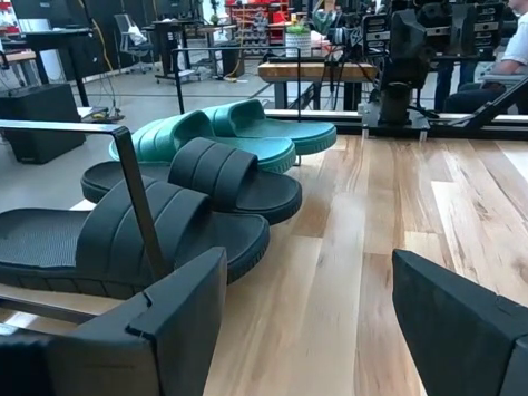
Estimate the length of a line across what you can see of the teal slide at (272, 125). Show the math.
True size ≈ 18.8 cm
Opposite edges: (204, 110), (334, 140)
Apparent size = √((334 − 204)² + (140 − 110)²) = 133 px
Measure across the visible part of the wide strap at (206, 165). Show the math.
True size ≈ 6.9 cm
Opposite edges: (178, 150), (241, 184)
Apparent size = √((241 − 178)² + (184 − 150)²) = 72 px
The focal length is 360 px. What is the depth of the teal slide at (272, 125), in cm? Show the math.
Depth = focal length × true size ÷ apparent size = 360 × 18.8 ÷ 133 = 50.9 cm
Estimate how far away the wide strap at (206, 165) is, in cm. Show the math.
Depth = focal length × true size ÷ apparent size = 360 × 6.9 ÷ 72 = 34.5 cm
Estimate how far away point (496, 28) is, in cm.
47.0
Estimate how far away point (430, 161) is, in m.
0.59
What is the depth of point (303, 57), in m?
1.89
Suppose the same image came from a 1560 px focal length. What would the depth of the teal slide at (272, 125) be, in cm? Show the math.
Depth = focal length × true size ÷ apparent size = 1560 × 18.8 ÷ 133 = 220.5 cm
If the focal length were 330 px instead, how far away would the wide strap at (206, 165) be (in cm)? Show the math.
Depth = focal length × true size ÷ apparent size = 330 × 6.9 ÷ 72 = 31.6 cm
